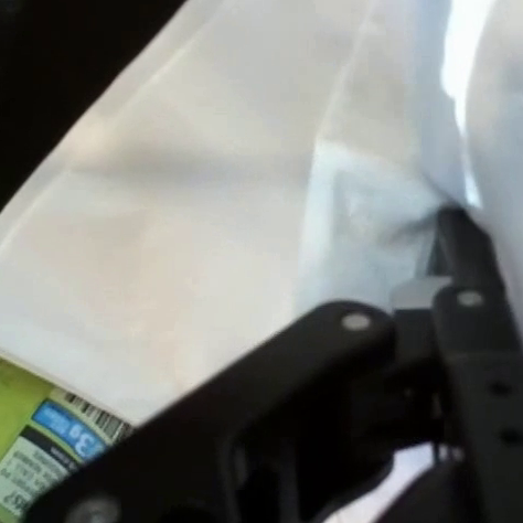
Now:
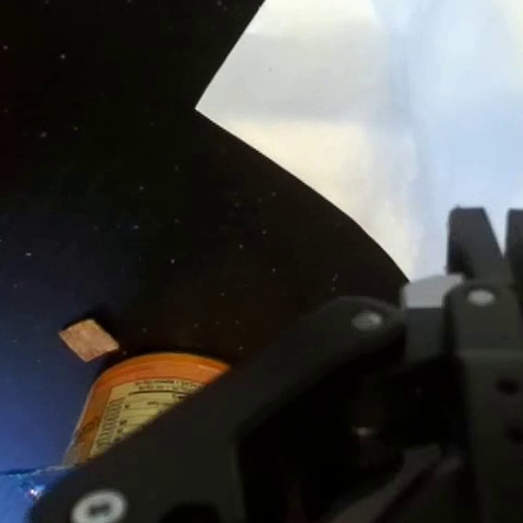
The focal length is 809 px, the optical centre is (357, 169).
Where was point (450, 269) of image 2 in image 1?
on the gripper
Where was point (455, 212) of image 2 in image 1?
moved
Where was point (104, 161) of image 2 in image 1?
out of view
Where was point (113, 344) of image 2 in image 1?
out of view
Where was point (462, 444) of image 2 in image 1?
on the gripper
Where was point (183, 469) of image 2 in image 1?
on the gripper
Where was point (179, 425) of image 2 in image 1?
on the gripper
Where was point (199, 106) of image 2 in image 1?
out of view
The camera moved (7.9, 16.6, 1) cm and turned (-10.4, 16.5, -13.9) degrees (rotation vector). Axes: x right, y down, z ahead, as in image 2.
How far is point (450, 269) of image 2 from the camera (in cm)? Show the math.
Same point in image 1: it moves with the camera, so can't triangulate
Depth by eye ≈ 15.4 cm
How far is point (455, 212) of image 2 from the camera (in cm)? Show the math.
Same point in image 1: it moved, so can't triangulate
Depth by eye ≈ 16.5 cm
